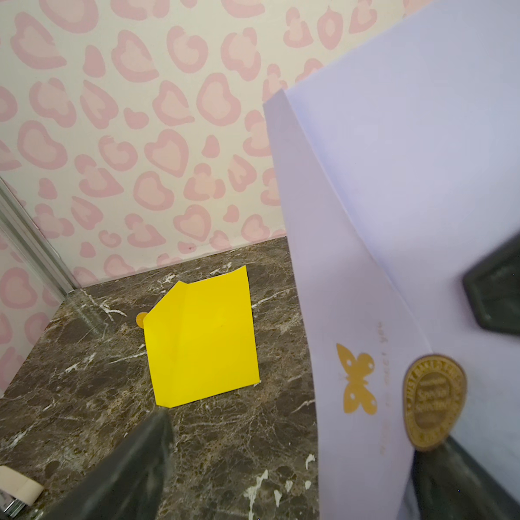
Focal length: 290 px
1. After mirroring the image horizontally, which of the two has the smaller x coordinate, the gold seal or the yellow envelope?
The gold seal.
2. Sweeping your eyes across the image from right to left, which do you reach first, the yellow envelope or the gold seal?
The gold seal.
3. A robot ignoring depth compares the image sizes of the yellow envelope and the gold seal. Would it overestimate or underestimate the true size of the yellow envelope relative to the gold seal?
Underestimate.
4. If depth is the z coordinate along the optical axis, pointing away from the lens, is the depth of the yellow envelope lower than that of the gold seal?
No.
